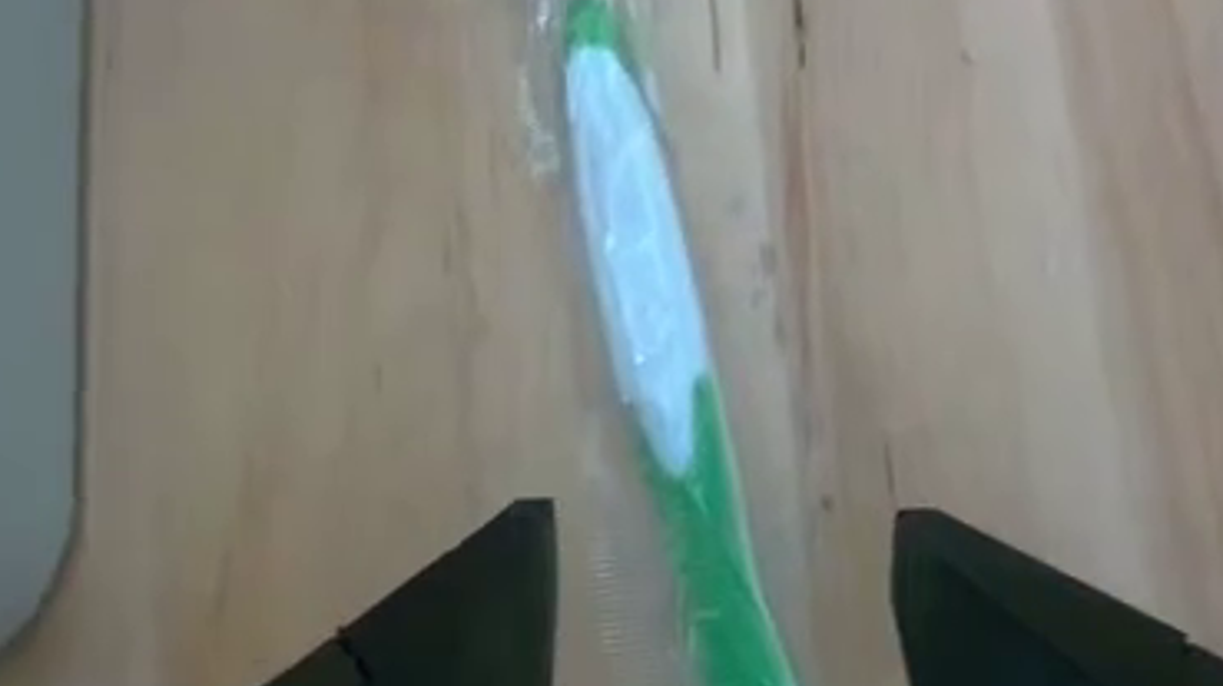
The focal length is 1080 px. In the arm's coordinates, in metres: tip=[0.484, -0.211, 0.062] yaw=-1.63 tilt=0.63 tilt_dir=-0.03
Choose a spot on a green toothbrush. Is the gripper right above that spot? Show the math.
Green toothbrush: pixel (671, 468)
Spot straight below the gripper: (713, 576)
Gap right in the picture ≈ -0.005 m
Gap up in the picture ≈ 0.014 m
Picture right, in the arm's axes = (cos(yaw), sin(yaw)) = (cos(-1.63), sin(-1.63)) = (-0.059, -0.998)
Picture up, in the arm's axes = (-sin(yaw), cos(yaw)) = (0.998, -0.059)
Move = gap right × picture right + gap up × picture up = -0.005 × (-0.059, -0.998) + 0.014 × (0.998, -0.059) = (0.014, 0.004) m
Goal = tip + move = (0.484, -0.211) + (0.014, 0.004) = (0.498, -0.207) m
Distance to move = √(0.014² + 0.004²) = 0.015 m
Lined up (within 0.02 m)? 0.015 < 0.02, so yes
